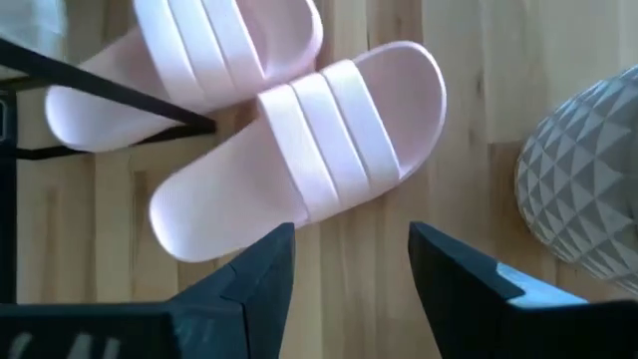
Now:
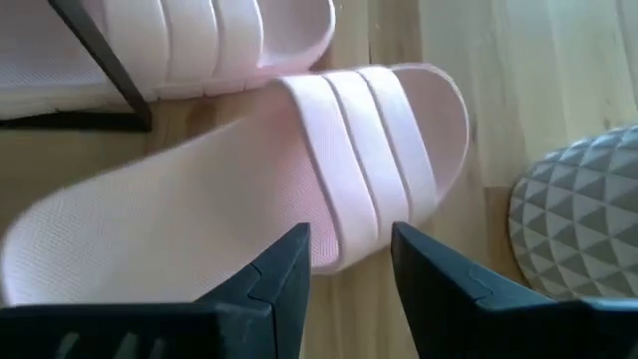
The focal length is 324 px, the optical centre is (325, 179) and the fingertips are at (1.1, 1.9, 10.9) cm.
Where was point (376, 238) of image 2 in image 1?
[338, 201]
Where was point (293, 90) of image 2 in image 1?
[264, 105]
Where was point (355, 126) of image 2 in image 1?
[313, 118]
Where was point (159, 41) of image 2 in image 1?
[194, 86]
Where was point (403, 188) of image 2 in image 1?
[359, 163]
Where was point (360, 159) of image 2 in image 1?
[319, 145]
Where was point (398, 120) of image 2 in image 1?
[355, 107]
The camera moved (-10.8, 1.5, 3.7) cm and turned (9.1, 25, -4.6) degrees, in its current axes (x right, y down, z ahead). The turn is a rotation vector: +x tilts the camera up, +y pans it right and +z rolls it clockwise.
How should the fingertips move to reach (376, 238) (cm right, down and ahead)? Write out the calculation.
Match in image 1: (338, 201)
Lens distortion: small
With the camera's turn undone = (338, 201) rotated by (-9.1, -25, 4.6) degrees = (183, 254)
Disparity in x = 183 − 376 = -193 px
Pixels from centre = 183 − 325 = -142 px
Depth = (focal length × move right − pixels from centre × move ahead) ÷ disparity = (324 × (-10.8) − (-142) × 3.7) ÷ (-193) = (-3499.2 − (-525.4)) ÷ (-193) = -2973.8 ÷ (-193) = 15.4 cm
Right of the camera = (x − centre x) × depth ÷ focal length = (376 − 325) × 15.4 ÷ 324 = 2.4 cm
Down from the camera = (y − centre y) × depth ÷ focal length = (238 − 179) × 15.4 ÷ 324 = 2.8 cm
From the fingertips = (right, down, depth) − fingertips = (2.4, 2.8, 15.4) − (1.1, 1.9, 10.9) = (1.3, 0.9, 4.5) cm
Between the fingers? no
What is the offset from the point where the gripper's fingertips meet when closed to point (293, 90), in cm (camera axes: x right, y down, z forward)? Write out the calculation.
Match in image 1: (264, 105)
Lens distortion: small
With the camera's turn undone = (264, 105) rotated by (-9.1, -25, 4.6) degrees = (103, 137)
Disparity in x = 103 − 293 = -190 px
Pixels from centre = 103 − 325 = -222 px
Depth = (focal length × move right − pixels from centre × move ahead) ÷ disparity = (324 × (-10.8) − (-222) × 3.7) ÷ (-190) = (-3499.2 − (-821.4)) ÷ (-190) = -2677.8 ÷ (-190) = 14.1 cm
Right of the camera = (x − centre x) × depth ÷ focal length = (293 − 325) × 14.1 ÷ 324 = -1.4 cm
Down from the camera = (y − centre y) × depth ÷ focal length = (90 − 179) × 14.1 ÷ 324 = -3.9 cm
From the fingertips = (right, down, depth) − fingertips = (-1.4, -3.9, 14.1) − (1.1, 1.9, 10.9) = (-2.5, -5.8, 3.2) cm
Between the fingers? no
